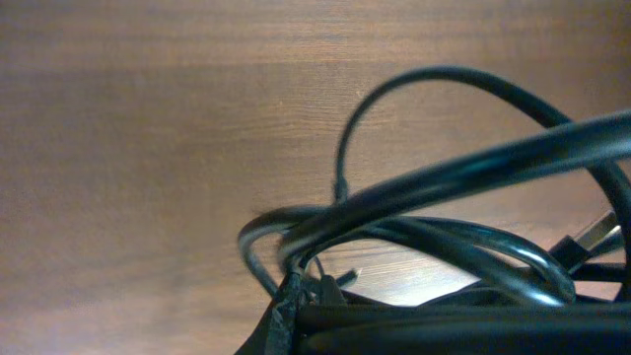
Let me know the depth of the surface at 225,35.
a: 43.1cm
b: 88.7cm
a

distance from camera to the surface at 383,42?
a: 47.5cm
b: 23.8cm
a

Is it more than 20cm from the camera to the surface at 184,36?
a: No
b: Yes
b

distance from camera to the surface at 175,235?
a: 21.0cm
b: 38.0cm
c: 68.8cm
b

